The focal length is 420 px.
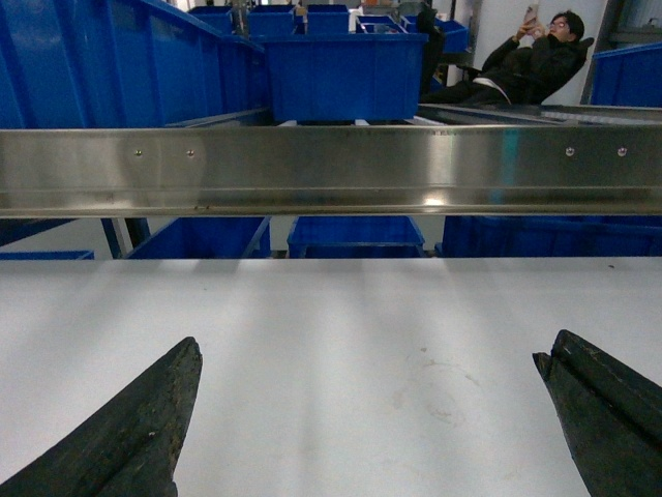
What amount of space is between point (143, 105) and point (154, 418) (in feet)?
1.75

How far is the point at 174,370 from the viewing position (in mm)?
84

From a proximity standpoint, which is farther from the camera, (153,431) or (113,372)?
(113,372)

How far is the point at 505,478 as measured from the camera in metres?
0.30

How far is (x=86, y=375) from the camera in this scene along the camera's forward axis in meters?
0.38

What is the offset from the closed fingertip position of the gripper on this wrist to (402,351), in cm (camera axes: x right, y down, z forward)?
(5.1, 6.7, 30.8)

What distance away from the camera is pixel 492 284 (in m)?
0.51

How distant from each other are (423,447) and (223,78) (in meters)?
0.79

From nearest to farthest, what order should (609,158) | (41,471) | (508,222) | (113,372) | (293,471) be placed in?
(41,471) < (293,471) < (113,372) < (609,158) < (508,222)

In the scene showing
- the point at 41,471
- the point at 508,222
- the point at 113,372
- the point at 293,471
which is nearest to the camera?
the point at 41,471

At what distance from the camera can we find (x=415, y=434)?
327 millimetres

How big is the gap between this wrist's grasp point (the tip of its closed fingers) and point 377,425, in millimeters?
260

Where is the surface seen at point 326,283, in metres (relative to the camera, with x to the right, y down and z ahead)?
(-0.019, 0.029, 0.514)

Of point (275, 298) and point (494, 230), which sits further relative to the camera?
point (494, 230)

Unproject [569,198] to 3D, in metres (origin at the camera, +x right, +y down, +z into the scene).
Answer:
(0.260, -0.070, 0.480)

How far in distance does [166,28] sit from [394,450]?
61.0 cm

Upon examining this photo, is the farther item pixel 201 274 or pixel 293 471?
pixel 201 274

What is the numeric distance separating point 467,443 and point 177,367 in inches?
11.54

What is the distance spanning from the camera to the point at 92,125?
0.46m

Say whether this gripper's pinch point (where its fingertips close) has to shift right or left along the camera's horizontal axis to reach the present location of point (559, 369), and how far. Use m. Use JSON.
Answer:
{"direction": "right", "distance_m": 0.044}

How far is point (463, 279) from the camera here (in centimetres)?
52.0

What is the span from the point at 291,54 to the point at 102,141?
0.55 metres

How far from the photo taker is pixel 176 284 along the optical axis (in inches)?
20.20

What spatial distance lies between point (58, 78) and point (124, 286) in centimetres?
23.6

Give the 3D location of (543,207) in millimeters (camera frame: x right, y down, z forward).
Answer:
(233, -60, 484)

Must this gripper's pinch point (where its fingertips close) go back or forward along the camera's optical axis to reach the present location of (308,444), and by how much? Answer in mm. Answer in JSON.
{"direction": "forward", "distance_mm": 219}

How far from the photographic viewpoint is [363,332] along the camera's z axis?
43.4cm
